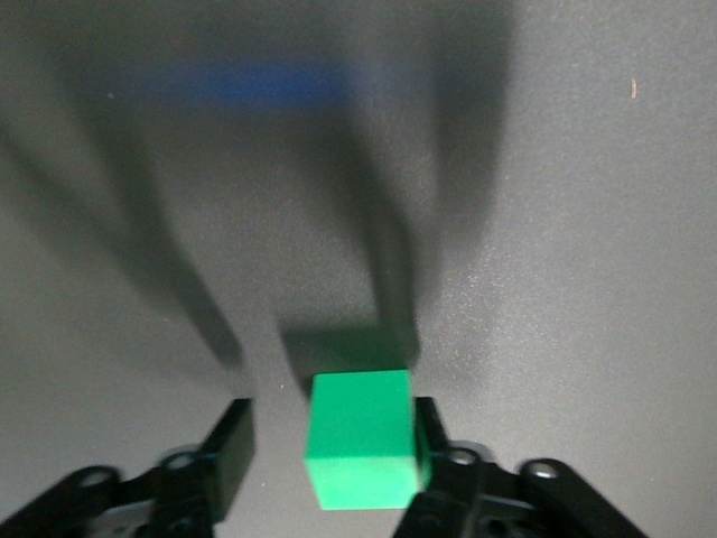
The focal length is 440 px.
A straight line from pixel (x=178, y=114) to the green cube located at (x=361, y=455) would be 0.11 m long.
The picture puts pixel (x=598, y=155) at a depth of 0.10 m.
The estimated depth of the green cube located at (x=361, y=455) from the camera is 0.13 m.
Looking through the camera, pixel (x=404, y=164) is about 0.11 m away.
